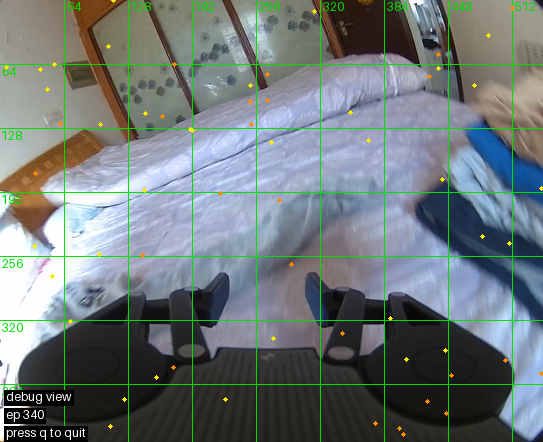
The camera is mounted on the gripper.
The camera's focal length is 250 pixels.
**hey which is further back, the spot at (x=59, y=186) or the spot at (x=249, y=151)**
The spot at (x=59, y=186)

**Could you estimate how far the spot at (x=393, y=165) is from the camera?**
Approx. 43.0 centimetres

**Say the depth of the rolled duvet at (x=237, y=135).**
Approx. 82.2 centimetres

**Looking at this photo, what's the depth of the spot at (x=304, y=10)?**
Approx. 157.0 centimetres

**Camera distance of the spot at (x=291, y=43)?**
Approx. 175.3 centimetres

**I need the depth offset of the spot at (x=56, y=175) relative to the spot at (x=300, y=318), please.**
Approx. 88.9 centimetres

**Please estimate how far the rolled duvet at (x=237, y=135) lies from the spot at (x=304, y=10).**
Approx. 167.9 centimetres

